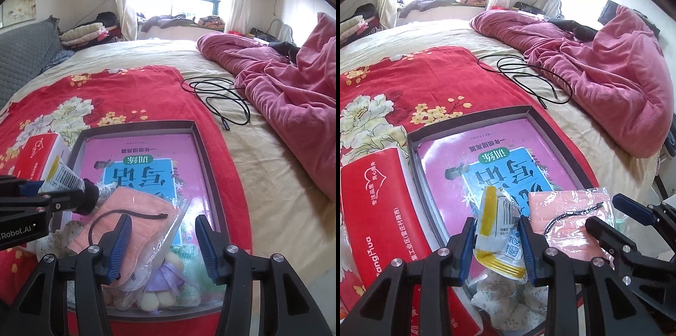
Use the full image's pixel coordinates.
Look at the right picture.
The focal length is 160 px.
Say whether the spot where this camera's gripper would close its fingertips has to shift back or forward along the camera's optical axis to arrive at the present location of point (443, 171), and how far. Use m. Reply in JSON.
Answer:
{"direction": "forward", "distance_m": 0.077}

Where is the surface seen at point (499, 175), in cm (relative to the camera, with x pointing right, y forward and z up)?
(-1.2, 22.6, -1.1)

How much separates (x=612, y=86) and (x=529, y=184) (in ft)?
1.225

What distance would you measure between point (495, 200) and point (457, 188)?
12.0cm

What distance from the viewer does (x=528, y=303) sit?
0.108 meters

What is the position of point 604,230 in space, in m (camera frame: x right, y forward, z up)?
(0.083, 0.109, -0.051)

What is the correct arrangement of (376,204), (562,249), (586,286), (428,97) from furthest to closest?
(428,97) > (562,249) > (376,204) > (586,286)

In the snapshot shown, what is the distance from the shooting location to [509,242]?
0.100 metres

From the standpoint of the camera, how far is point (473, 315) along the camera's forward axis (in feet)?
0.260

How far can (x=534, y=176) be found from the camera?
0.241 meters

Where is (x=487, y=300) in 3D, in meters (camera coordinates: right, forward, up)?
(-0.014, 0.093, -0.105)

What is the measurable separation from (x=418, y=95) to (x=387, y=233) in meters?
0.300

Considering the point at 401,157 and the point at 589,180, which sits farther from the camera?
the point at 589,180

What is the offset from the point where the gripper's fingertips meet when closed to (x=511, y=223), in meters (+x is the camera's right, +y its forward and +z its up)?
(0.011, -0.026, 0.008)

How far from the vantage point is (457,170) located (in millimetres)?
211

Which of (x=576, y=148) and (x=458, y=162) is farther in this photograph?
(x=576, y=148)

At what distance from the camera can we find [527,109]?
0.948 ft

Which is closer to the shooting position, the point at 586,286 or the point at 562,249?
the point at 586,286

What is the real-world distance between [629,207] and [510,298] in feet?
0.515

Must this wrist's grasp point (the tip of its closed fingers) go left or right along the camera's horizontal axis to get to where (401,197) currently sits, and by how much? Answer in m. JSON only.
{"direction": "left", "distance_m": 0.074}

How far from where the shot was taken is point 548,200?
0.153m

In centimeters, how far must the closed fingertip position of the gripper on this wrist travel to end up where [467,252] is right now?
4.7

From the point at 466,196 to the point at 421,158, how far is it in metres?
0.085

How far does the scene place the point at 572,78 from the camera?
399 millimetres

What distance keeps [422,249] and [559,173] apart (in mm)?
231

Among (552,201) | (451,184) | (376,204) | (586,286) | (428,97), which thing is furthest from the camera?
(428,97)

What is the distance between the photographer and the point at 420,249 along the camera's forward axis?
8.8cm
